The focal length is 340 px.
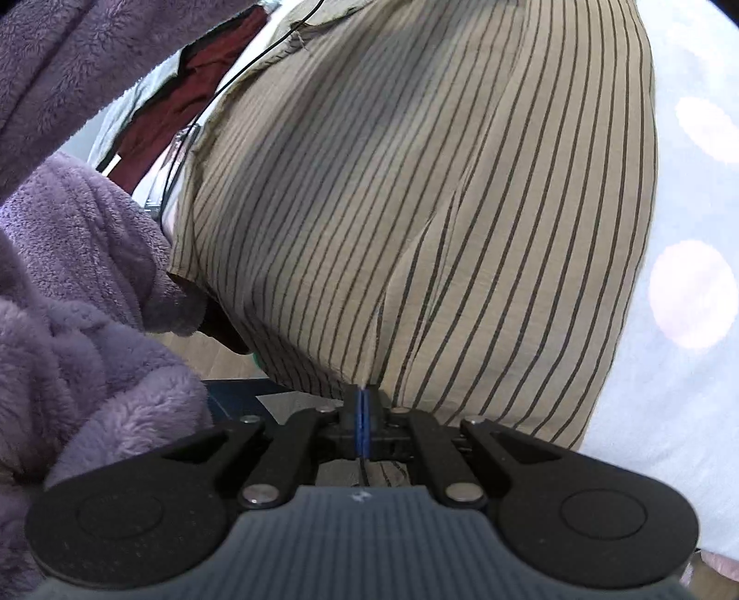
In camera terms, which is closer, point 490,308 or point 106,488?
point 106,488

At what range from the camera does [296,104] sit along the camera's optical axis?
0.307 meters

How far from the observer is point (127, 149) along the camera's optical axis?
0.491m

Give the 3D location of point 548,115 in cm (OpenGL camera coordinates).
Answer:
(13.0, 14.0, -19.3)

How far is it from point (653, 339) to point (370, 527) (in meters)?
0.193

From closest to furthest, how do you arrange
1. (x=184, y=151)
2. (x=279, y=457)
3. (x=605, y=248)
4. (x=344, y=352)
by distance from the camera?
(x=279, y=457) < (x=605, y=248) < (x=344, y=352) < (x=184, y=151)

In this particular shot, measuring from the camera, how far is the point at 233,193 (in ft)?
1.050

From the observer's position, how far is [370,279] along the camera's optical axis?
230mm

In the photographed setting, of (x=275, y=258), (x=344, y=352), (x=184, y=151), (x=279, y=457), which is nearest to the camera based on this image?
(x=279, y=457)

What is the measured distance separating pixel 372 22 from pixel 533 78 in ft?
0.733

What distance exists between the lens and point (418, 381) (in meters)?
0.203

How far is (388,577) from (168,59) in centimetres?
71.3

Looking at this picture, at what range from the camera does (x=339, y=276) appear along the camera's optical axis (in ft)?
0.795

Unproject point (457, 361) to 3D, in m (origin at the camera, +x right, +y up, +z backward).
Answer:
(0.052, -0.029, -0.194)

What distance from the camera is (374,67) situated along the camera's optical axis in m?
0.277

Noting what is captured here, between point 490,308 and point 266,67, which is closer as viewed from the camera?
point 490,308

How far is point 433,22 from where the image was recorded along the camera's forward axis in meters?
0.265

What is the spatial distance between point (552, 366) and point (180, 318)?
389 mm

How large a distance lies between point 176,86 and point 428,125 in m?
0.512

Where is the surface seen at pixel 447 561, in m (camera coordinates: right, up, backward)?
(0.012, -0.036, -0.040)

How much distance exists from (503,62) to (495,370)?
252 mm

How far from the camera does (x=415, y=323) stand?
21.0cm

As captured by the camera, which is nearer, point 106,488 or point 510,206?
point 106,488
